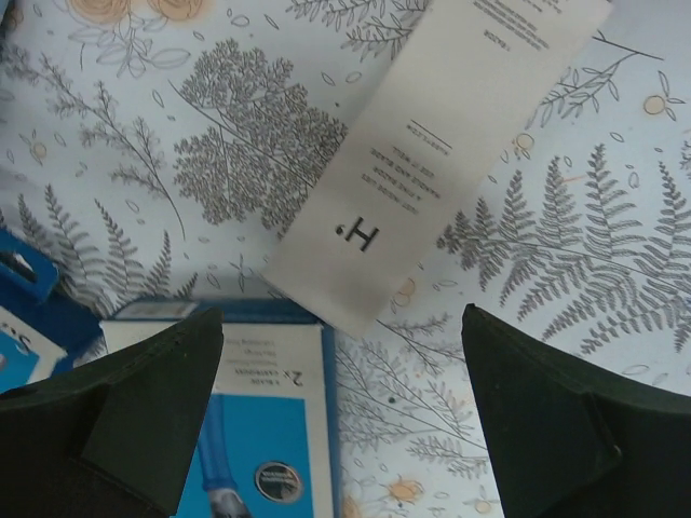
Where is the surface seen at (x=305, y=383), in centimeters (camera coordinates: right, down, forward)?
(-2.0, 5.9, 20.7)

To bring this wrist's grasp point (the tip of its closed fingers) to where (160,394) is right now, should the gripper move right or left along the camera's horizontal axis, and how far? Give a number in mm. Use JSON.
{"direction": "left", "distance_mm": 42}

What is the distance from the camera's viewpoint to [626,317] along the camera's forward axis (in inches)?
8.43

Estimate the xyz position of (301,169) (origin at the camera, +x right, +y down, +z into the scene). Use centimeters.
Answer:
(-2.2, -4.7, 21.5)

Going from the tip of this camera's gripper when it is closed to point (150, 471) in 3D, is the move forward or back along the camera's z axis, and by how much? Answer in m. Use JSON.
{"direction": "back", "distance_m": 0.055}

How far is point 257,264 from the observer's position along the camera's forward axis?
232mm

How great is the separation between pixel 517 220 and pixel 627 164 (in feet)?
0.178

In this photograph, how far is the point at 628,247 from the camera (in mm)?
205

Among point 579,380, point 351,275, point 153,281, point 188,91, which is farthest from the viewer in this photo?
point 153,281

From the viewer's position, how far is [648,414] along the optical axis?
5.8cm

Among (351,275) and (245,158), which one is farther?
(245,158)

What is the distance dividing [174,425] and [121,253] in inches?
6.48

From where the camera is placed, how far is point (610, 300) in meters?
0.213

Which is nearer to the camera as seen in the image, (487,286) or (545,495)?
(545,495)

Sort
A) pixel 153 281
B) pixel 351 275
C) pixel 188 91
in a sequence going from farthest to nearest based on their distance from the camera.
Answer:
pixel 153 281 → pixel 188 91 → pixel 351 275

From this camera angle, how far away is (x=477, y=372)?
133 mm

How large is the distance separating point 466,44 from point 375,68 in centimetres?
5.1

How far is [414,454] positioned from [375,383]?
5.3 cm

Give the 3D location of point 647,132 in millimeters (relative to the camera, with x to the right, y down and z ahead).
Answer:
(137, -60, 190)

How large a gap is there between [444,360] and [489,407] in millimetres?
114

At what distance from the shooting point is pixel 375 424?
250mm

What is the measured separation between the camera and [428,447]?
0.250 m

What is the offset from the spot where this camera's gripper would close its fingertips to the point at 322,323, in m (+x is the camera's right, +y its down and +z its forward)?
(-0.010, 0.009, 0.052)

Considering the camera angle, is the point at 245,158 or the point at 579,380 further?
the point at 245,158

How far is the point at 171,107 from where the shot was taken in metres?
0.214

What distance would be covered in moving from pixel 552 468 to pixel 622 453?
2.5cm

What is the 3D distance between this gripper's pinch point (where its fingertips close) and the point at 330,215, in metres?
0.053
